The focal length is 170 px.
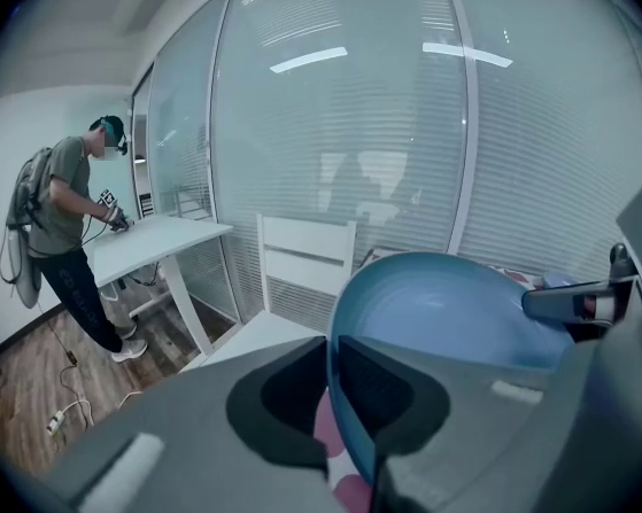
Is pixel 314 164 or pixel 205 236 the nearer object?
pixel 314 164

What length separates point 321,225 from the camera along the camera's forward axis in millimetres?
497

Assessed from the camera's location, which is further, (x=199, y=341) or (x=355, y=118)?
(x=199, y=341)

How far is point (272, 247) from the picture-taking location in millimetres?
609

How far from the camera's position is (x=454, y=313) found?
0.15 metres

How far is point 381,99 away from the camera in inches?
14.87

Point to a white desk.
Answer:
(148, 238)

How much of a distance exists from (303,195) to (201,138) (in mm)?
695

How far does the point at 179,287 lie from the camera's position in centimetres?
66.4

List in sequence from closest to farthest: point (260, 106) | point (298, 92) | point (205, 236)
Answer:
point (298, 92), point (260, 106), point (205, 236)

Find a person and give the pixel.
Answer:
[63, 238]

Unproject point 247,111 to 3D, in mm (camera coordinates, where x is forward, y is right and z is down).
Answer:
(554, -307, -587)

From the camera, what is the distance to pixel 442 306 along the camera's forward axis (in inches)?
6.06

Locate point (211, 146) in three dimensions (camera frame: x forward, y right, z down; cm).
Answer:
(69.6, -54.7, -54.1)

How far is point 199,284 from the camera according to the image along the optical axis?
125.0cm

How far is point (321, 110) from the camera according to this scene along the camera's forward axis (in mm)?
459

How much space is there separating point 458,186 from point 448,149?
0.356 ft

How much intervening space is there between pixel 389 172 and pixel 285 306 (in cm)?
74.0

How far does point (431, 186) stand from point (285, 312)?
827 mm
